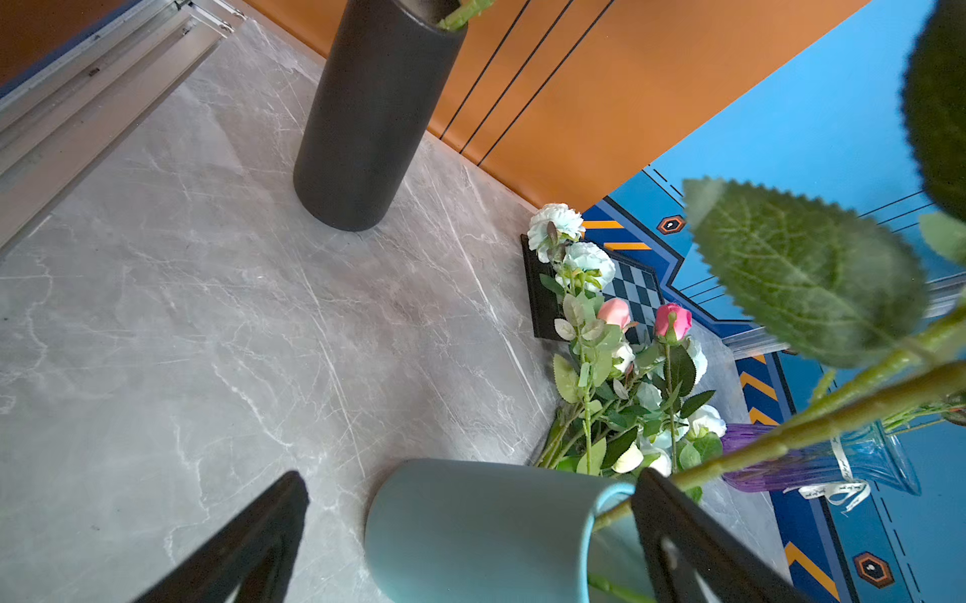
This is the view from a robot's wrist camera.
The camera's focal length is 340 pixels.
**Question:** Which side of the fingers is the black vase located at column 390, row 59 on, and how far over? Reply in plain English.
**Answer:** Approximately 5.4 cm left.

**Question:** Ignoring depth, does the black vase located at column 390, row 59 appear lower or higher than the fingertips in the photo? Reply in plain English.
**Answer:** The black vase located at column 390, row 59 is higher in the photo.

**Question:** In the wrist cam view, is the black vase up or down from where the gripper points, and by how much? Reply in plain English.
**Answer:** A correction of 11.8 cm up.

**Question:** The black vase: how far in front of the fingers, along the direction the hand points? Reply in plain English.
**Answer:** 20.2 cm forward.

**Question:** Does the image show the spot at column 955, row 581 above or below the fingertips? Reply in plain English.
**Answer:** The spot at column 955, row 581 appears below the fingertips in the image.

